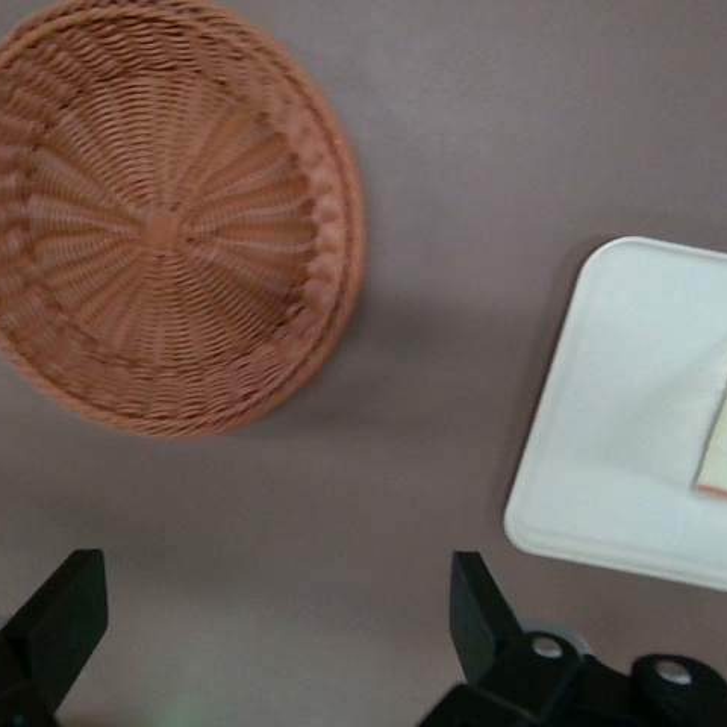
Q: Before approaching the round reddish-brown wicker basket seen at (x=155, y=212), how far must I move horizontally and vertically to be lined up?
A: Left by 112 millimetres and up by 123 millimetres
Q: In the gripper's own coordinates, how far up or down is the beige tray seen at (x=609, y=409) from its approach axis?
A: Down by 27 millimetres
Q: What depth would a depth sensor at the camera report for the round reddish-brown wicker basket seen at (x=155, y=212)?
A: Approx. 432 millimetres
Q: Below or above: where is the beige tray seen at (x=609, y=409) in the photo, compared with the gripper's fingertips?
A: Above
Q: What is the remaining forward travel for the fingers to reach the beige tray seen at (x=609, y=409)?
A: Approx. 293 millimetres
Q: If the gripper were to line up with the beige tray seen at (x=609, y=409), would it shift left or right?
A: Right
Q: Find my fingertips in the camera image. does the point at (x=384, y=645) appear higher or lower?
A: Lower
